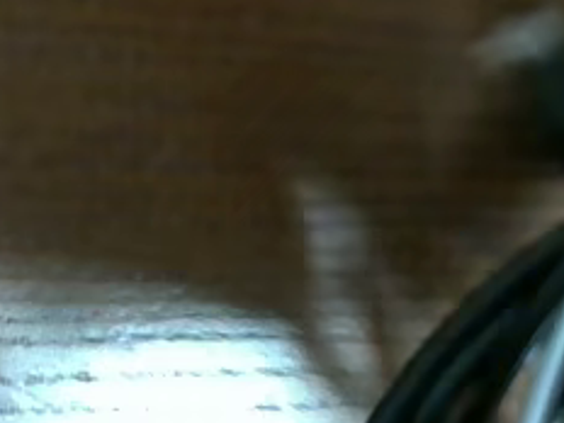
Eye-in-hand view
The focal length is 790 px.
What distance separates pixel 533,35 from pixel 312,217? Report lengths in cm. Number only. 4.0
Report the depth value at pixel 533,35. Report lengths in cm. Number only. 10.5
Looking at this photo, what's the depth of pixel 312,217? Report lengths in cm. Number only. 11.1
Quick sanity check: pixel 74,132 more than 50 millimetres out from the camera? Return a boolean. true
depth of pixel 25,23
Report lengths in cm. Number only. 9.9
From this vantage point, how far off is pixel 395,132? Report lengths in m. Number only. 0.108
